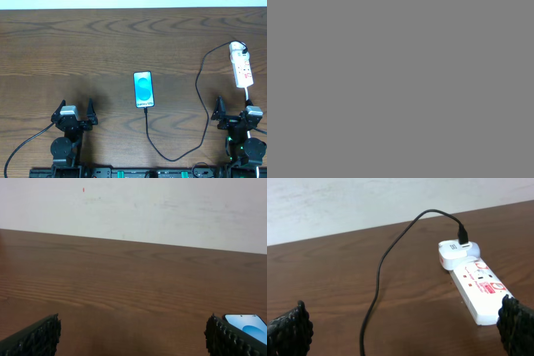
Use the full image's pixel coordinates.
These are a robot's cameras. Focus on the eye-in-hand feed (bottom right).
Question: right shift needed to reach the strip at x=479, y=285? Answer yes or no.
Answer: Yes

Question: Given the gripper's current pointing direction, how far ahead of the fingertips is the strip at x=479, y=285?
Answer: Approx. 7.0 in.

